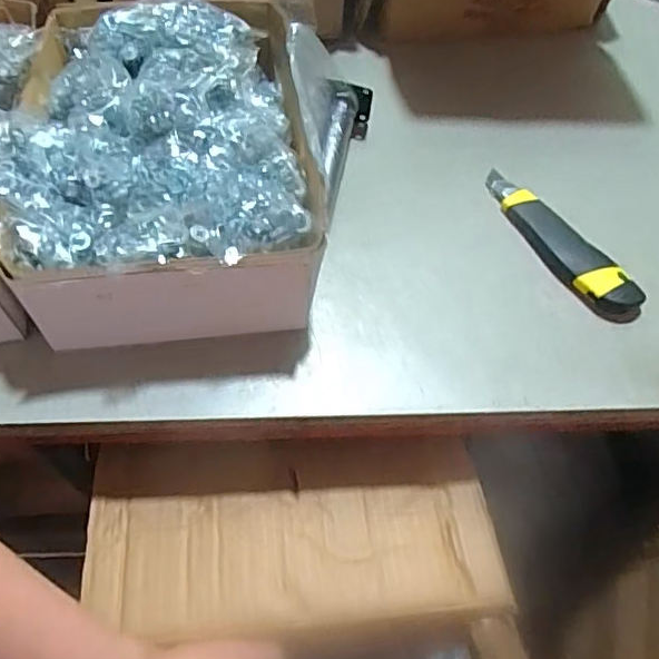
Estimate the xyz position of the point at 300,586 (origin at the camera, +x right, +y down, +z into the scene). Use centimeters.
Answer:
(-2.6, 19.0, 50.9)

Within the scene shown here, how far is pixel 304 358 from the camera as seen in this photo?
507 mm

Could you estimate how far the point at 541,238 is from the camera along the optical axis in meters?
0.569

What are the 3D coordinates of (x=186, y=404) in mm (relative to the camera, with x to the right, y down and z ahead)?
(-110, 53, 479)

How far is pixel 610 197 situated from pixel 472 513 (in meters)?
0.310

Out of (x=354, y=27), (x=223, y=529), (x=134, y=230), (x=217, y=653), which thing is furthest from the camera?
(x=354, y=27)

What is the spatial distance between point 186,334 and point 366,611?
0.246m

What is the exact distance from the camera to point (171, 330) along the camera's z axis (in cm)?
48.5

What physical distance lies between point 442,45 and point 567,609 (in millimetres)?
645

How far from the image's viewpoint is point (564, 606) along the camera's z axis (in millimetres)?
783

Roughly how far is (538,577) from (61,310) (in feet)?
2.067

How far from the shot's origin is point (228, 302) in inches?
18.01

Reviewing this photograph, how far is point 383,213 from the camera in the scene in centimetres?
59.0

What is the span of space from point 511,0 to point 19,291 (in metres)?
0.548

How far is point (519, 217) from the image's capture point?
0.577 meters

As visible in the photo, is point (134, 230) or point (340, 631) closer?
point (134, 230)

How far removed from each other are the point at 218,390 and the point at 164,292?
9.5 cm

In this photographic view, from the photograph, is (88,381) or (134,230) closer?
(134,230)

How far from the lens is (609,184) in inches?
23.74

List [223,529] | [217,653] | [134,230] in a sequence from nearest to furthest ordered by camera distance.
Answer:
[134,230]
[217,653]
[223,529]

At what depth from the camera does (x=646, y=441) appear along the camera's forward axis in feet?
2.440

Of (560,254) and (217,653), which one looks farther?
(560,254)

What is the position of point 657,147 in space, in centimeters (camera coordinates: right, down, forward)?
(32.1, -18.5, 64.2)
